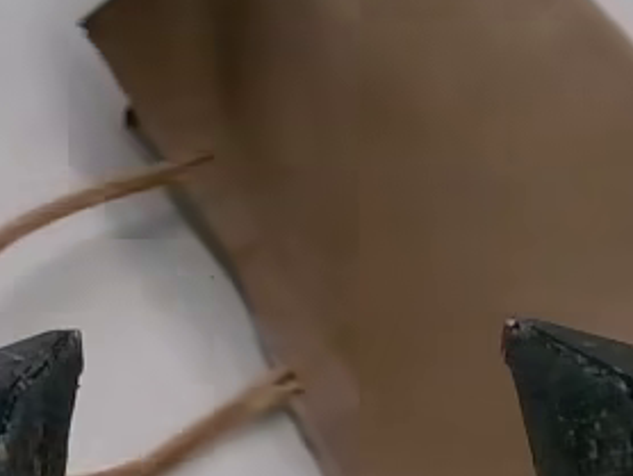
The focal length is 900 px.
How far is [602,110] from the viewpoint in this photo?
23.2 centimetres

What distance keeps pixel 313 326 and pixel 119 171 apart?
88 mm

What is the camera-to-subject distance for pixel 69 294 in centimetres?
25.6

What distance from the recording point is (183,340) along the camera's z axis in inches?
10.03

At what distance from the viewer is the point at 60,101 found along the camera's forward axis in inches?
12.00

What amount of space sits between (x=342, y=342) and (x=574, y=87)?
0.09m

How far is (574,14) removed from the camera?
0.794 feet

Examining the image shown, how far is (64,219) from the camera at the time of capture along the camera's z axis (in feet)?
0.89

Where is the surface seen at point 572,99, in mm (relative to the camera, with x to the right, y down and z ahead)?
(63, -35, 236)

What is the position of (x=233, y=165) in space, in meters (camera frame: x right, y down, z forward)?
(-0.025, -0.022, 0.270)

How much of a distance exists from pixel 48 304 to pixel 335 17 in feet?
0.38

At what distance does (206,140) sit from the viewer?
275 mm

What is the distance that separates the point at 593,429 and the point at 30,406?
51 mm

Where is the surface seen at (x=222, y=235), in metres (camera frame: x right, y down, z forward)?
(-0.029, -0.001, 0.269)

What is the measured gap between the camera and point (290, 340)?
251 millimetres

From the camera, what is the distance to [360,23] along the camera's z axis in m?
0.26

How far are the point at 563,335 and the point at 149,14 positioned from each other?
0.716ft
